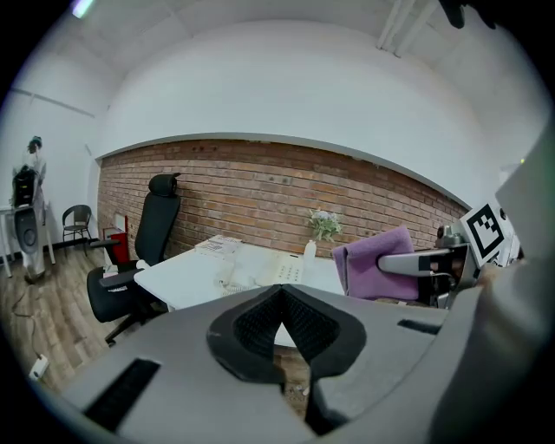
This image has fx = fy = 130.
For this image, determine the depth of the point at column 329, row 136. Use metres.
Approx. 0.623 m
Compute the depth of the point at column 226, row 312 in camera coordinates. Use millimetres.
Approx. 63 mm
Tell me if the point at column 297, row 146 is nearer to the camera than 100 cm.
Yes
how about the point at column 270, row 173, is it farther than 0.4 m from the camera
Yes
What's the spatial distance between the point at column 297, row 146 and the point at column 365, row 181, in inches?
Approx. 20.0 in
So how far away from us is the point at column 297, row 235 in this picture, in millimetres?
Approx. 831 mm
